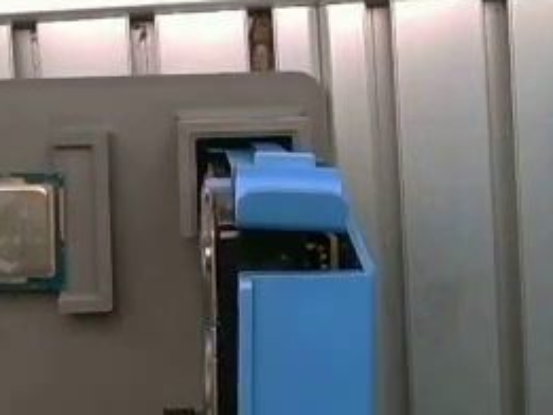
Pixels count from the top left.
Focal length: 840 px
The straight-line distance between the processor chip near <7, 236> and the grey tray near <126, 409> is 0.071 metres.
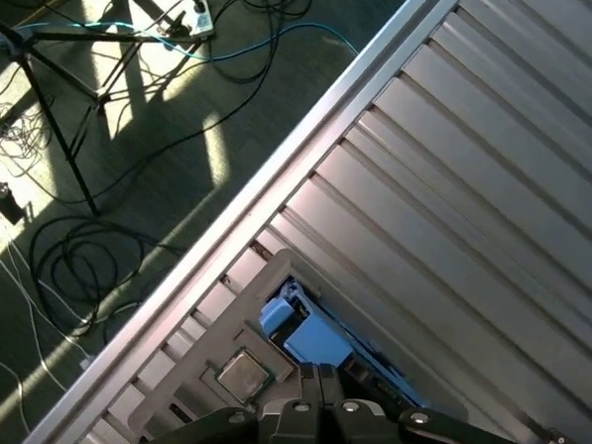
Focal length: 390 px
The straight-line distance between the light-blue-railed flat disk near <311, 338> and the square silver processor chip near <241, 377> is 0.163 metres.
